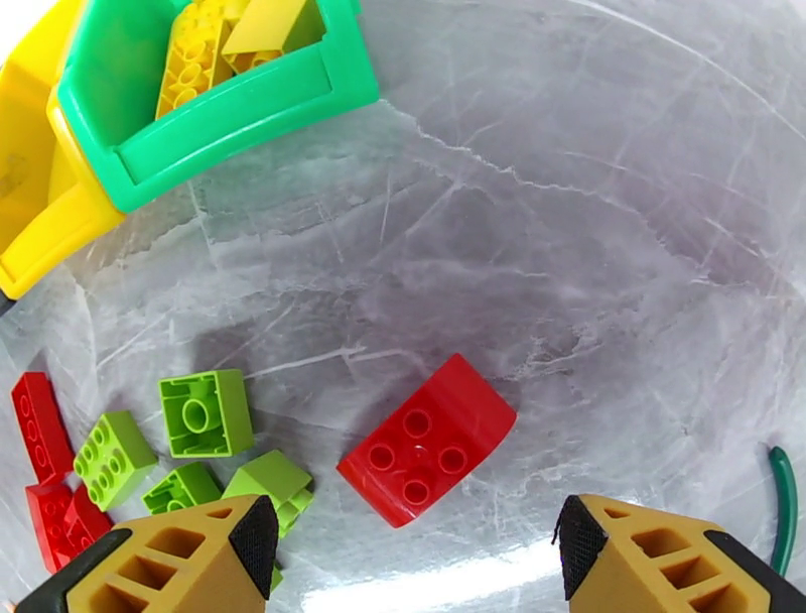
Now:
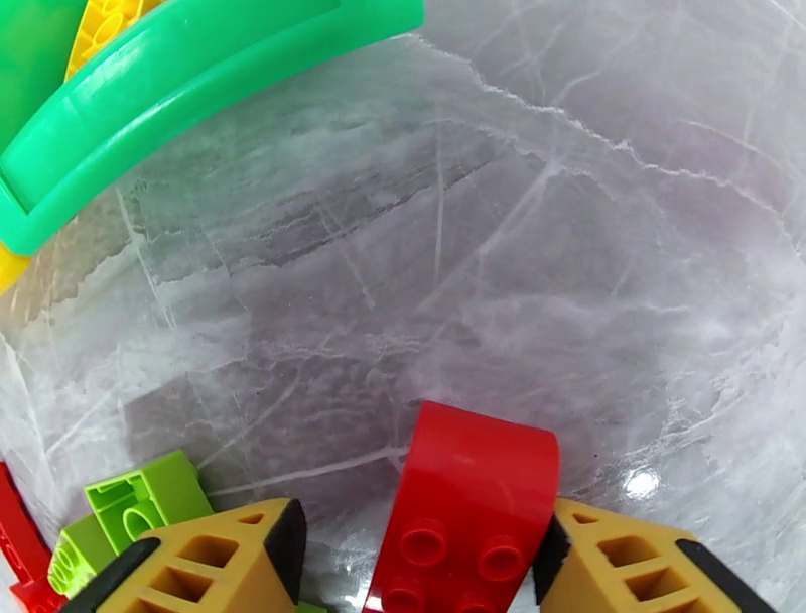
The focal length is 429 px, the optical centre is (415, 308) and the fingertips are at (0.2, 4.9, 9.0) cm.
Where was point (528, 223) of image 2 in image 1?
[438, 217]
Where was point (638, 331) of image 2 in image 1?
[508, 287]
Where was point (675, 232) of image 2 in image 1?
[542, 225]
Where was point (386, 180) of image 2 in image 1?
[357, 190]
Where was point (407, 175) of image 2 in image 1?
[370, 187]
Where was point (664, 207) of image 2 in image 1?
[535, 209]
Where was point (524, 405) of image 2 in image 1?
[427, 327]
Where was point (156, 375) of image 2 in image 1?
[203, 301]
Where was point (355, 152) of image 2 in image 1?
[341, 172]
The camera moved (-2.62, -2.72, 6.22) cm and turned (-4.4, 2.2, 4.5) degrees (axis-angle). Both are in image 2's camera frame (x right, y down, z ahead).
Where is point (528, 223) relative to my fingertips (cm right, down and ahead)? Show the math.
Match in image 1: (438, 217)
Lens distortion: small
Corrected for the turn = (438, 217) rotated by (4.4, -2.2, -4.5) degrees = (413, 181)
Shift in x = 413 - 528 = -115 px
Pixels from centre = 413 - 415 = -2 px
Depth = (focal length * move right - pixels from centre * move ahead) / shift = (429 * (-2.62) - (-2) * 6.22) / (-115) = (-1123.98 - (-12.44)) / (-115) = -1111.54 / (-115) = 9.7 cm
Right of the camera: about 2.7 cm
Down from the camera: about -2.0 cm
From the fingertips = (right, down, depth) - fingertips = (2.7, -2.0, 9.7) - (0.2, 4.9, 9.0) = (2.5, -6.9, 0.7) cm
Would closing now pinch that exact spot? no
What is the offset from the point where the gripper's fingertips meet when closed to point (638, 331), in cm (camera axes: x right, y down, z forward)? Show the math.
Match in image 1: (508, 287)
Lens distortion: too large to triangulate
Depth by eye: about 9.0 cm
Right of the camera: about 5.3 cm
Down from the camera: about 0.5 cm
From the fingertips = (right, down, depth) - fingertips = (5.3, 0.5, 9.0) - (0.2, 4.9, 9.0) = (5.1, -4.4, 0.0) cm
Would closing now pinch that exact spot? no
